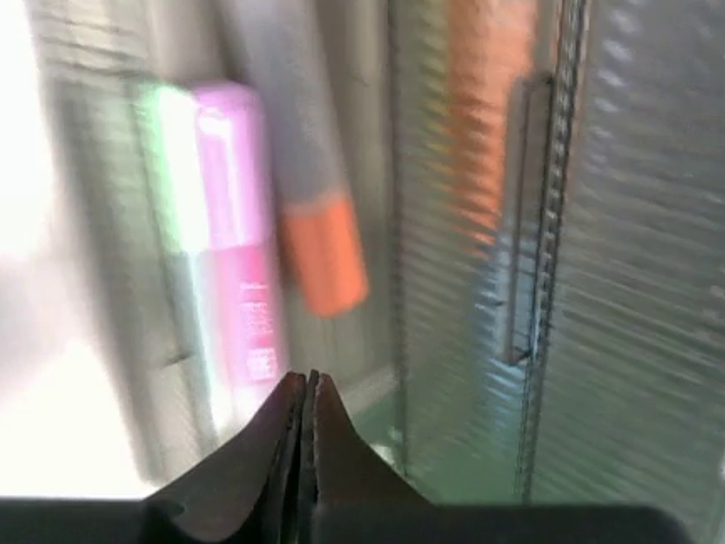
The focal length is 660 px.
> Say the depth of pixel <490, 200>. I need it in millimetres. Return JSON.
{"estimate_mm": 167}
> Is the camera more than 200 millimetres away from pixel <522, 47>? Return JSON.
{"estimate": false}
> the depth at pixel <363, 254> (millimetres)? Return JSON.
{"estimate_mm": 263}
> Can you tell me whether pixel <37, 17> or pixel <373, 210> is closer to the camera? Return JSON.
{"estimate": "pixel <37, 17>"}
